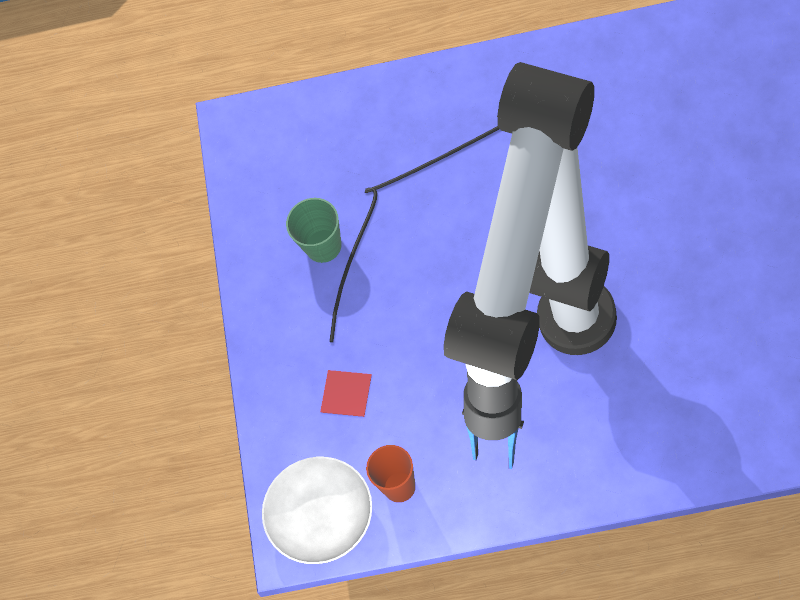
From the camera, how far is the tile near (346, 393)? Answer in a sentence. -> The camera sees the tile near (346, 393) at a depth of 3.52 m.
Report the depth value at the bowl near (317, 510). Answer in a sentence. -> The photo places the bowl near (317, 510) at a depth of 3.45 m.
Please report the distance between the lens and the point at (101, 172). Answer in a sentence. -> From the viewpoint of this photo, the point at (101, 172) is 4.56 m away.
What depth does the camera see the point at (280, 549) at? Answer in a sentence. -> The z-distance from the camera to the point at (280, 549) is 3.40 m.
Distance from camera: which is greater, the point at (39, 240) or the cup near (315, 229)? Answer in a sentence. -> Of the point at (39, 240) and the cup near (315, 229), the one sitting further away is the point at (39, 240).
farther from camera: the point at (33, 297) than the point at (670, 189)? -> Yes
